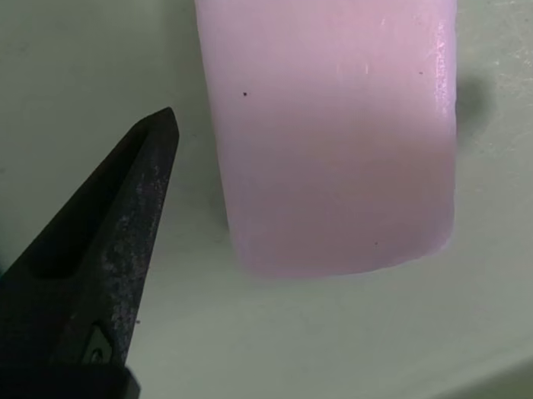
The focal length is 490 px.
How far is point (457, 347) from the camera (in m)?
0.173
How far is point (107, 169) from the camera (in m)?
0.096
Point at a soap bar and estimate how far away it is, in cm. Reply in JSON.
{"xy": [326, 14], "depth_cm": 11.0}
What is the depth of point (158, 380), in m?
0.171
